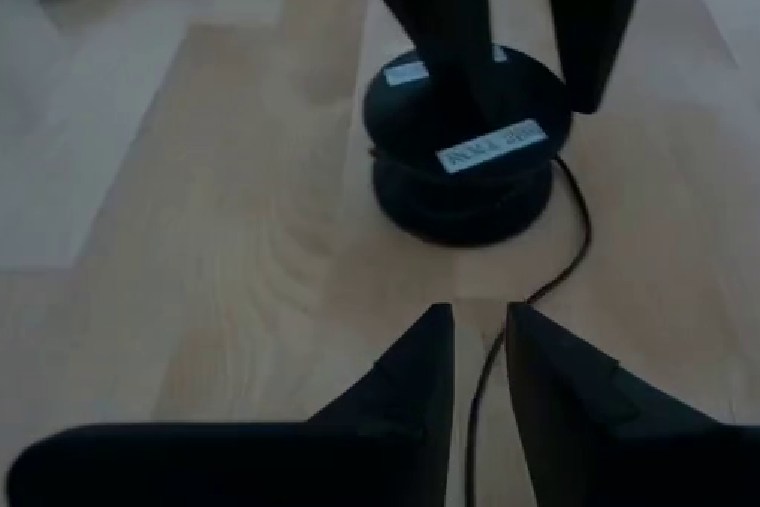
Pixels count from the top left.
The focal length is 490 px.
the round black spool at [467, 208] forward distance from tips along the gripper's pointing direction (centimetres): 5.4
